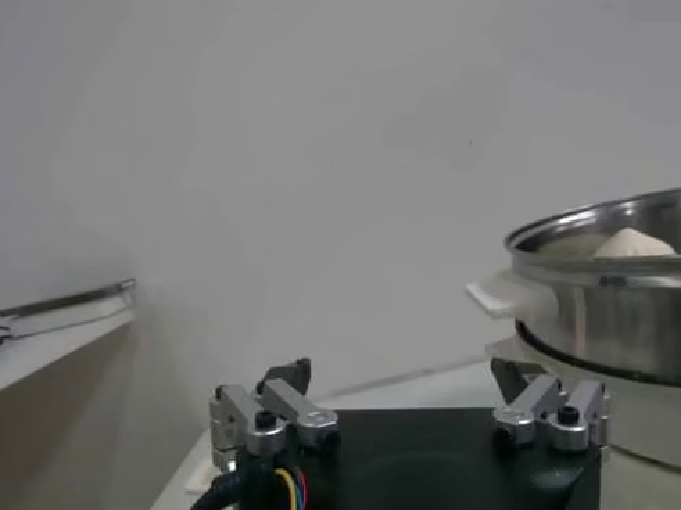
pixel <619, 460> depth from viewpoint	278 millimetres
distance from camera to pixel <106, 232>	703 millimetres
depth separation pixel <569, 89> to pixel <133, 480>	136 millimetres
